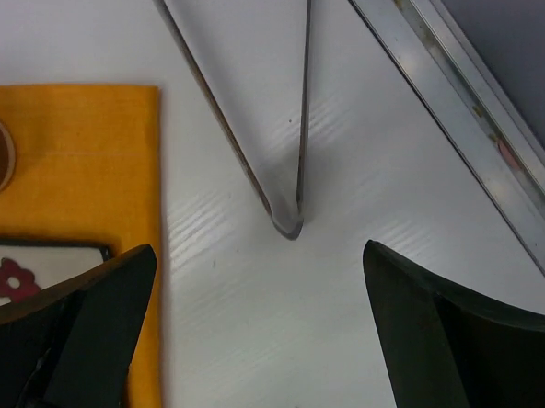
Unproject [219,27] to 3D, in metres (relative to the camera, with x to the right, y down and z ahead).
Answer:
(-0.035, -0.117, 0.239)

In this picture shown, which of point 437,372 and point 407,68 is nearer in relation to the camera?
point 437,372

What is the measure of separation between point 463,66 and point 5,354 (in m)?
0.271

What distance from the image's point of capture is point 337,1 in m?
0.233

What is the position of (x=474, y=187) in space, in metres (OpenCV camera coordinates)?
(0.134, -0.011, 0.241)

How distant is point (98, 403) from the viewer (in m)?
0.100

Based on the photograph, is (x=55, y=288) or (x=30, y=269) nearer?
(x=55, y=288)

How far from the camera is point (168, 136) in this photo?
0.250 meters

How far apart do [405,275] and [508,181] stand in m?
0.190

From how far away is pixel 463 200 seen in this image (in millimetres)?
242

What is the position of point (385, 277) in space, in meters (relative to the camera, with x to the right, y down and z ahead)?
(0.038, 0.025, 0.122)

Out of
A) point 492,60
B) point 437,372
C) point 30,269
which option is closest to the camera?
point 437,372

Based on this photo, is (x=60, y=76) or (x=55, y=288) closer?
(x=55, y=288)

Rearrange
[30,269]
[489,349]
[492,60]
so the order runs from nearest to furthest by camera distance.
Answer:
1. [489,349]
2. [492,60]
3. [30,269]

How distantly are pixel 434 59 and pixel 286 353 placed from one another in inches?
8.94

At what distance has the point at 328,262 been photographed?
254 mm

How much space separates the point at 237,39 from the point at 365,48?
0.275 ft

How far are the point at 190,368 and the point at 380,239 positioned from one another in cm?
17.0

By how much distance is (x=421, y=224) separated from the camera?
9.70 inches

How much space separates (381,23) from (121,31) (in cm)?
17.3

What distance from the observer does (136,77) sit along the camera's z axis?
0.808 ft

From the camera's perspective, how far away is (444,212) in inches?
9.62

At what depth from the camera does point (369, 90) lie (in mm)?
238
